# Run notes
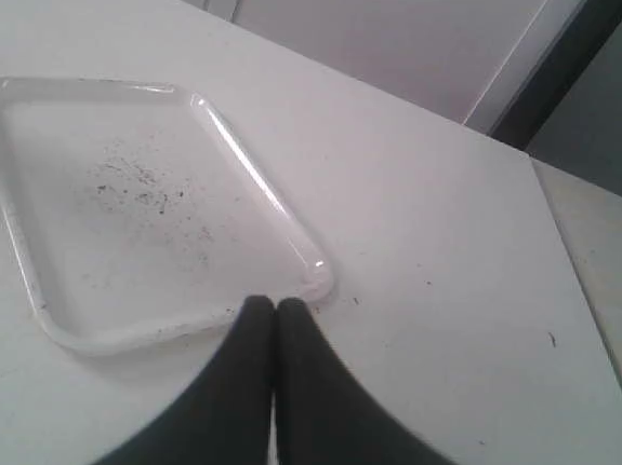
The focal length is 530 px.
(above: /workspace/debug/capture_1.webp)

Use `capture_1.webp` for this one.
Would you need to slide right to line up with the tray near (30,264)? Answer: no
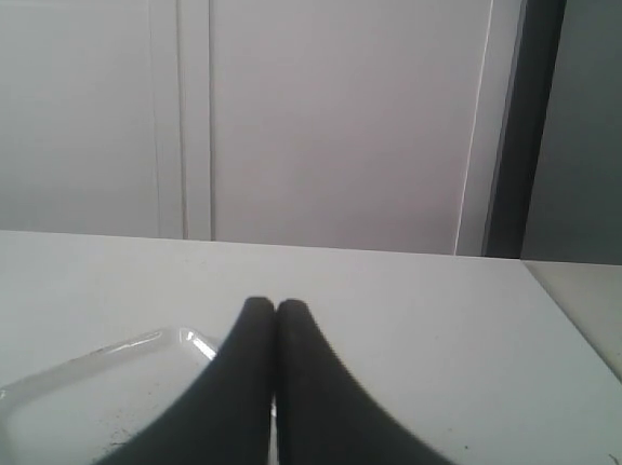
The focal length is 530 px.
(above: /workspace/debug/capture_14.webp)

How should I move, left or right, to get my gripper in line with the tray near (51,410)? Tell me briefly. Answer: Measured against the claw, the tray near (51,410) lies left.
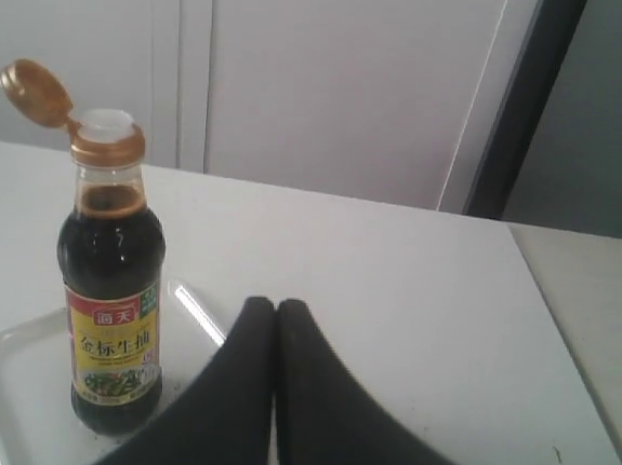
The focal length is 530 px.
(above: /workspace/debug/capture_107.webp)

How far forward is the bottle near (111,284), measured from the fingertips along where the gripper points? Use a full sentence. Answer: The gripper's remaining advance to be level with the bottle near (111,284) is 0.187 m.
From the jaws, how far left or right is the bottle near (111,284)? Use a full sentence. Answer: Lining my fingers up with the bottle near (111,284) takes a sideways move of 0.098 m left.
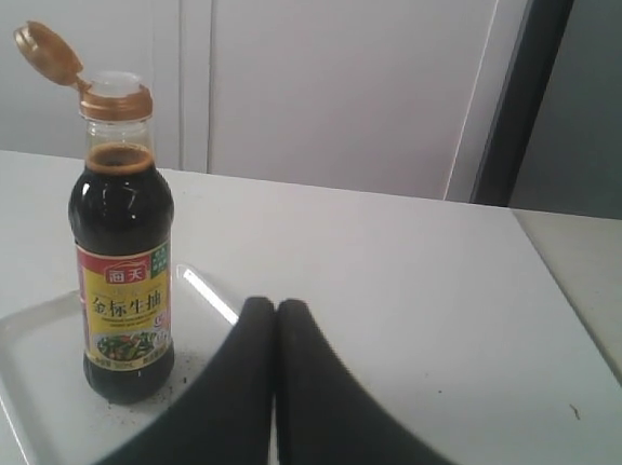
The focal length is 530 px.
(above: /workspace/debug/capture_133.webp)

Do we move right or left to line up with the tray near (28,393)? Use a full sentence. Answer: To grasp the tray near (28,393), the jaws have to slide left.
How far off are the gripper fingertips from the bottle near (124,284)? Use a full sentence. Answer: The distance from the fingertips to the bottle near (124,284) is 0.249 m.
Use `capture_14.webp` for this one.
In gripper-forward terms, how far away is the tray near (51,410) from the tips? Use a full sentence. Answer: Looking down the gripper's axis, the fingertips are behind the tray near (51,410) by 0.243 m.
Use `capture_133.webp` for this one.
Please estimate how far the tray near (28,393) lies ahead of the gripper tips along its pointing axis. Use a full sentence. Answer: For the fingertips to be even with the tray near (28,393), the arm must advance 0.227 m.
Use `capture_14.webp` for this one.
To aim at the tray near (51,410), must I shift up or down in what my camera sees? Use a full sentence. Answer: To line up on the tray near (51,410), the camera view shows the gripper should go down.
